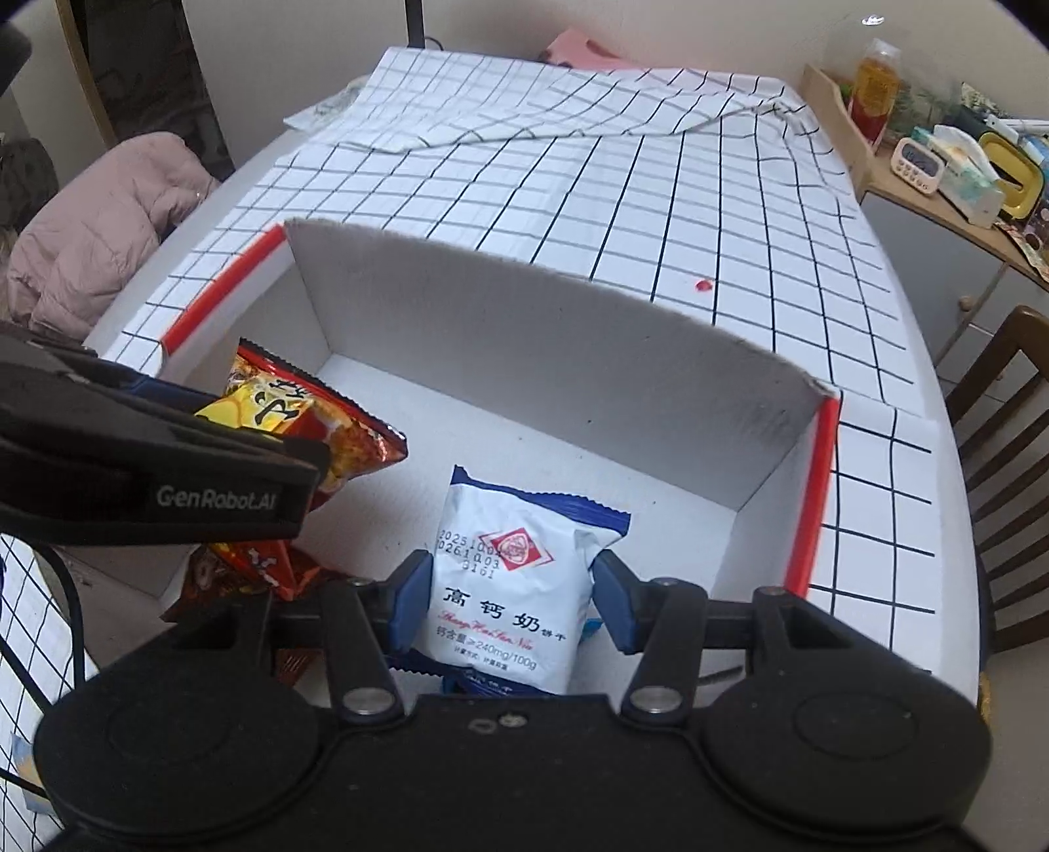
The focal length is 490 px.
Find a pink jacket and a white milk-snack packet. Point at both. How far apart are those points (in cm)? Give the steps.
Pink jacket: at (143, 173), depth ≈ 66.5 cm
White milk-snack packet: at (515, 554), depth ≈ 14.2 cm
Offset in the image plane ≈ 97.0 cm
Depth offset = 66.5 - 14.2 = 52.3 cm
Total distance = sqrt(offset in the image plane^2 + depth offset^2) = sqrt(97.0^2 + 52.3^2) = 110.2 cm
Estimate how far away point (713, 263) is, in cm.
36.1
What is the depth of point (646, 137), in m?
0.492
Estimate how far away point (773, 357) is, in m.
0.165
